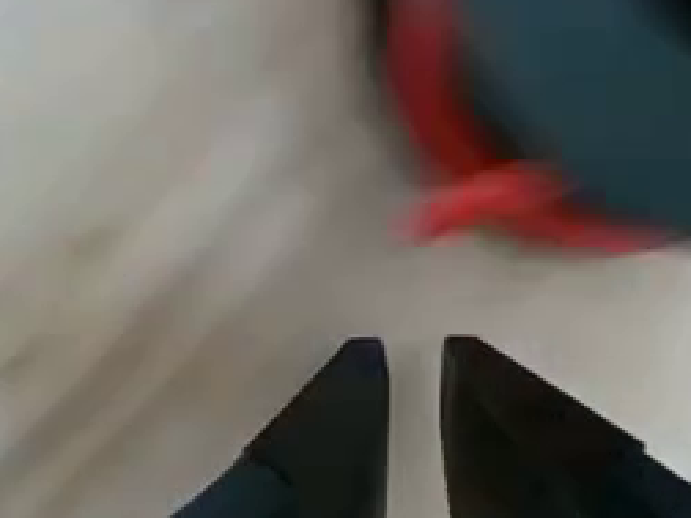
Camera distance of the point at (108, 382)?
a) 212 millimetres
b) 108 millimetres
b) 108 millimetres
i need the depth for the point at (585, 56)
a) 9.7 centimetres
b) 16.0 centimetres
a) 9.7 centimetres
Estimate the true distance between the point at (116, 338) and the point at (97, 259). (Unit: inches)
0.4 inches
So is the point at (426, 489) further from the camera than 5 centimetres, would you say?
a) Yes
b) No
a) Yes
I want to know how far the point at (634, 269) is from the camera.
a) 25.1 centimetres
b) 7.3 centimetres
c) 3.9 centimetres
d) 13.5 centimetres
d) 13.5 centimetres
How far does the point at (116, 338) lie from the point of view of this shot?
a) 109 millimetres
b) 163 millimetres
a) 109 millimetres
